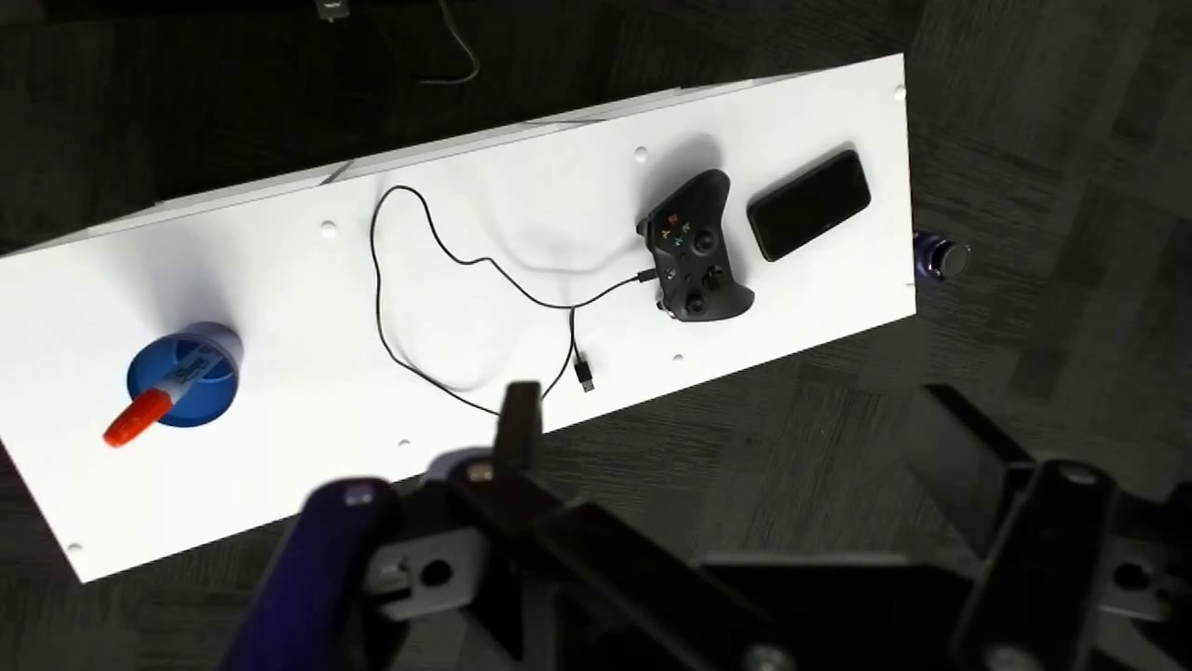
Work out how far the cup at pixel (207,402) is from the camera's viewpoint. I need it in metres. Estimated at 0.555 m.
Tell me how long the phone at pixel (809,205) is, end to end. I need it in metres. close to 0.142 m
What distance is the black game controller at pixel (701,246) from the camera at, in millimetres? Maybe 664 mm.
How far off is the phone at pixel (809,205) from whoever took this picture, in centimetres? Approximately 73.6 cm.
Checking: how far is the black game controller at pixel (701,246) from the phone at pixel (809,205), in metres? That's roughly 0.155 m.
